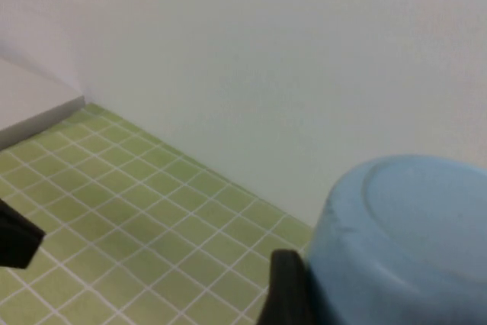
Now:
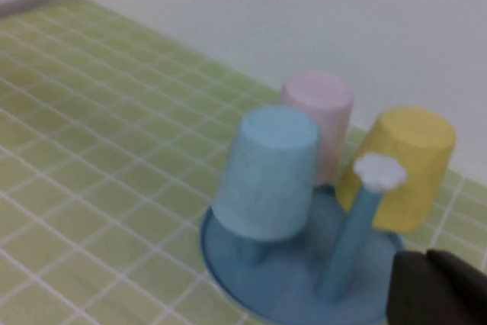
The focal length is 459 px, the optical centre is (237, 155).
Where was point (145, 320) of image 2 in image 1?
out of view
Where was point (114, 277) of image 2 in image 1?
out of view
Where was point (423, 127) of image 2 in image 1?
out of view
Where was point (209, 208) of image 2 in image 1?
out of view
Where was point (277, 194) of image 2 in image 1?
out of view
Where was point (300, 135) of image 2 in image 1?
out of view
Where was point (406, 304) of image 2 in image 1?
on the gripper
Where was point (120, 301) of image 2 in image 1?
out of view
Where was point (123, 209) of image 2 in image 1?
out of view
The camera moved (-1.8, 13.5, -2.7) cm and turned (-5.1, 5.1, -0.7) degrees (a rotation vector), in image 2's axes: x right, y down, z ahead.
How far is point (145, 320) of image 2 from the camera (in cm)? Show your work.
Match in image 1: out of view, so can't triangulate
Estimated depth ≈ 34.2 cm
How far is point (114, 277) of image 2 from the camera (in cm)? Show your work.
Match in image 1: out of view, so can't triangulate
Estimated depth ≈ 36.8 cm
